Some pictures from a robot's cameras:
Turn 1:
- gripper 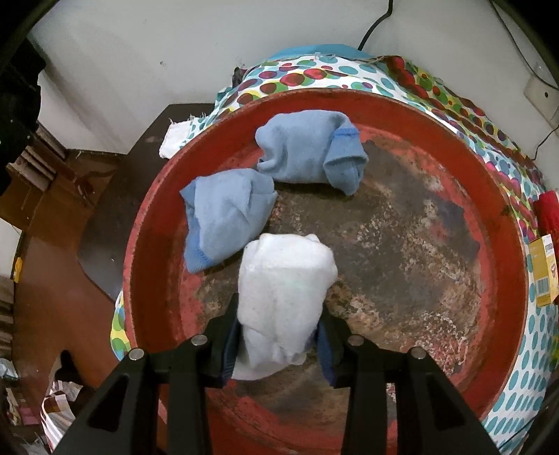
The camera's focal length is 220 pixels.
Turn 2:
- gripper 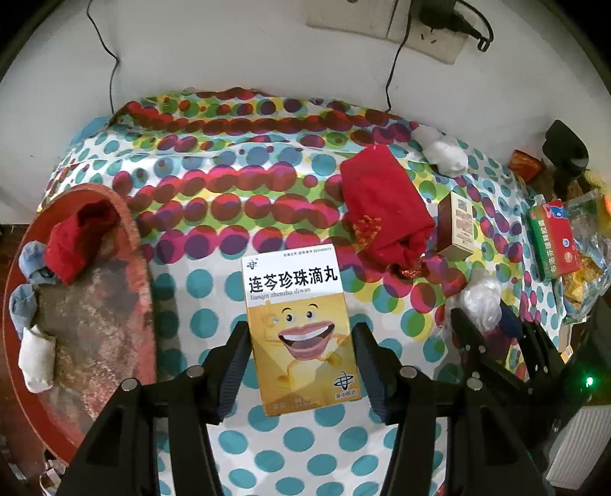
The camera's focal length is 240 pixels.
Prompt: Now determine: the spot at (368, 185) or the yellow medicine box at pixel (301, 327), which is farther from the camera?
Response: the spot at (368, 185)

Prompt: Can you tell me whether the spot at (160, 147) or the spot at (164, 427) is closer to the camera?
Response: the spot at (164, 427)

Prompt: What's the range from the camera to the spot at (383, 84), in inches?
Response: 8.3 inches

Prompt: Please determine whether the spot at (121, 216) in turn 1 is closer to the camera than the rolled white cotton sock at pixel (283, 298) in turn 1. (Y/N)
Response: N

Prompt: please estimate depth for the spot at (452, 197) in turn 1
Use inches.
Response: 6.0 inches

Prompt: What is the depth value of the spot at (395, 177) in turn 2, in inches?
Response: 6.4 inches

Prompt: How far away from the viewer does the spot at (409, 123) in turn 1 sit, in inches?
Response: 6.3 inches

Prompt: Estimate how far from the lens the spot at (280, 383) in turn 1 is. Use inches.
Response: 4.8 inches

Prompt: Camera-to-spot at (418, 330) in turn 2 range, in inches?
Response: 7.1 inches

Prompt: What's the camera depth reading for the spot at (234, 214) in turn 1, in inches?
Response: 4.4 inches

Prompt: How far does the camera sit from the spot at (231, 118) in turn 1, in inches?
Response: 6.1 inches

